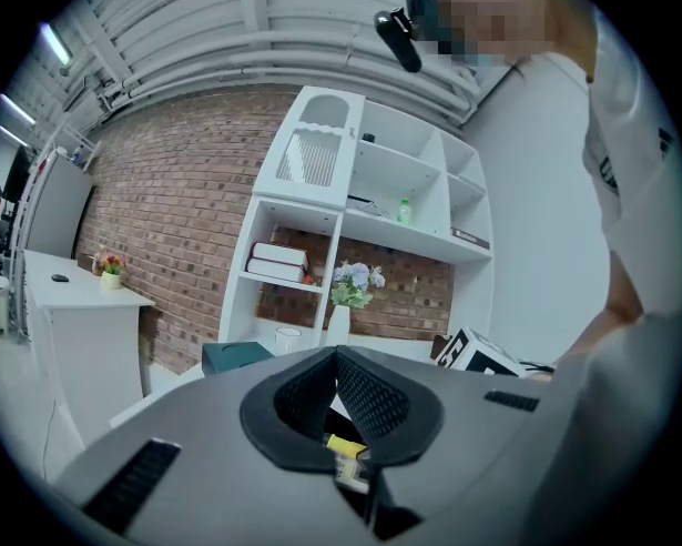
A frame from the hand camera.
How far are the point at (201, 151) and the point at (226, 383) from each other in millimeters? 1356 millimetres
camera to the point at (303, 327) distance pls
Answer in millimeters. 702 millimetres
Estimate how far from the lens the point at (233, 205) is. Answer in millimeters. 737 millimetres
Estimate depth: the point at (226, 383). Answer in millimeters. 56 millimetres
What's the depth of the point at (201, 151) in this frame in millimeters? 718 millimetres
